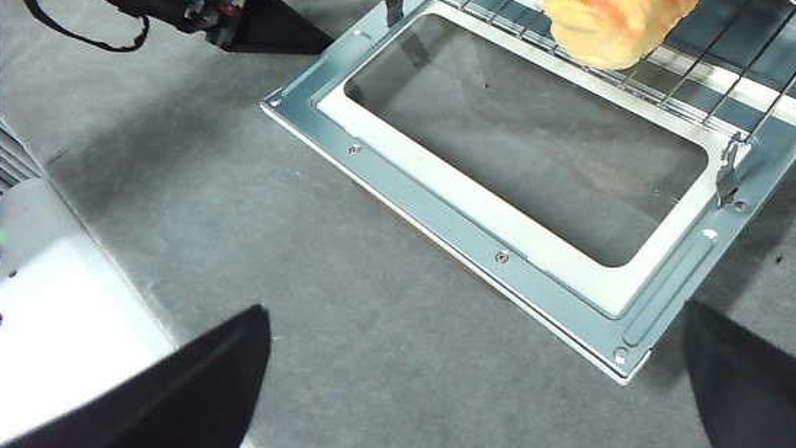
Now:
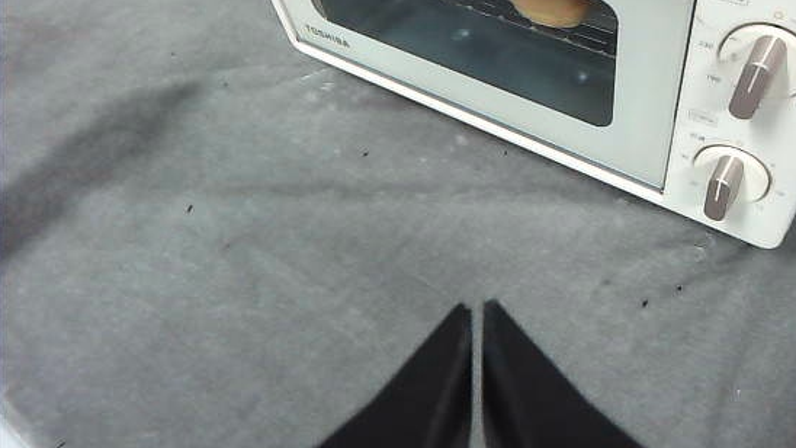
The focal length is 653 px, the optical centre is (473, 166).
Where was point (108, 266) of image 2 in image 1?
[244, 179]
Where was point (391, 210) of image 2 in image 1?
[511, 145]
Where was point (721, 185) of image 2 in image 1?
out of view
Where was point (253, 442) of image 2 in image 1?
[371, 354]
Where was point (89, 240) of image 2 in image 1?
[228, 154]
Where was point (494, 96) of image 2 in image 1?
hidden
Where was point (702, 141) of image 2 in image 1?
out of view
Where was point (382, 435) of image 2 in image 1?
on the gripper
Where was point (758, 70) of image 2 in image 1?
out of view
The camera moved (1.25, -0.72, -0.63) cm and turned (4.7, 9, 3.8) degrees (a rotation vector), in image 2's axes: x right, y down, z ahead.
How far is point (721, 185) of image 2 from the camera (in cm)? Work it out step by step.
Match in image 1: out of view, so can't triangulate
Depth by eye: about 30.7 cm
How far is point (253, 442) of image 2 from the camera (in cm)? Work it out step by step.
Match in image 1: (371, 354)
Lens distortion: small
Without the rotation = (371, 354) rotated by (-4.7, -9, -3.8) degrees = (273, 432)
Disparity in x = 273 - 253 = 20 px
Pixels from centre = 273 - 473 = -200 px
Depth = (focal length * move right - pixels from centre * move ahead) / disparity = (653 * 1.25 - (-200) * (-0.63)) / 20 = (816.25 - 126) / 20 = 690.25 / 20 = 34.5 cm
